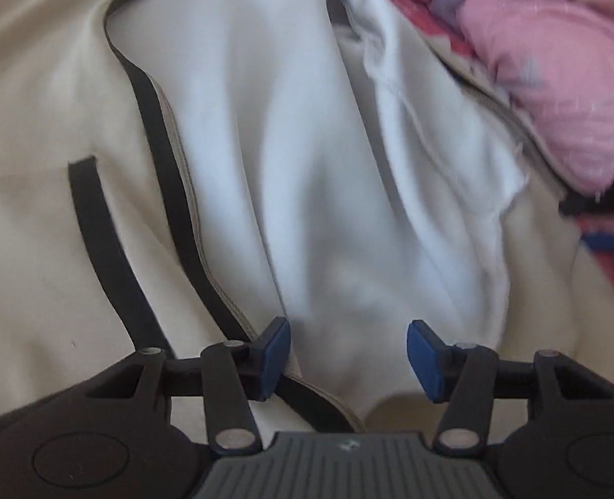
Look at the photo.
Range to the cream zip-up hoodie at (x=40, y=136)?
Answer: 17.4 cm
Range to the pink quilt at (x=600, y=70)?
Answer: 26.5 cm
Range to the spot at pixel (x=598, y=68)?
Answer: 26.5 cm
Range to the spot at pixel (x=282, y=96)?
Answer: 20.6 cm
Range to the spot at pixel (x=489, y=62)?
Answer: 37.6 cm
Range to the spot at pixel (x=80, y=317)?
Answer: 14.0 cm
